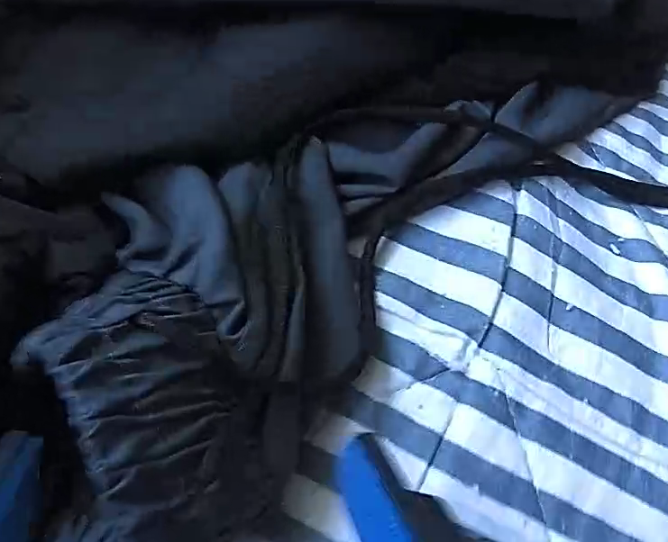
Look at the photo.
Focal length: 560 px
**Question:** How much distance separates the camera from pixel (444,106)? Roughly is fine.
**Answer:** It's 21 centimeters away.

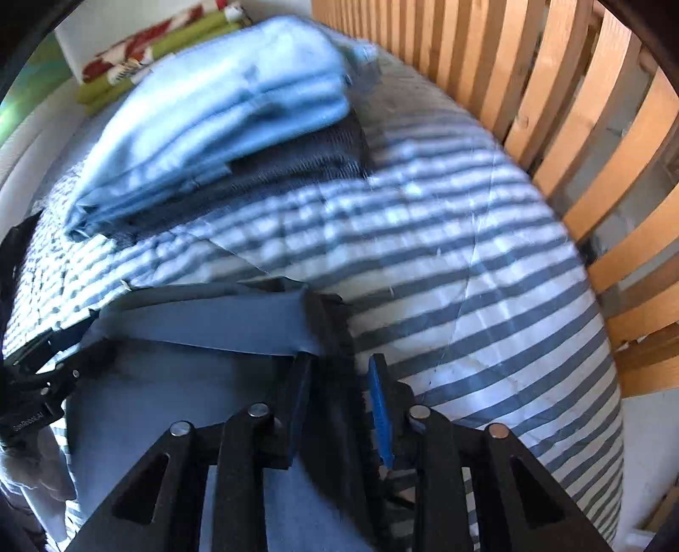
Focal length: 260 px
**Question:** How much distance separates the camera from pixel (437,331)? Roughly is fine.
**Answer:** It's 15 centimeters away.

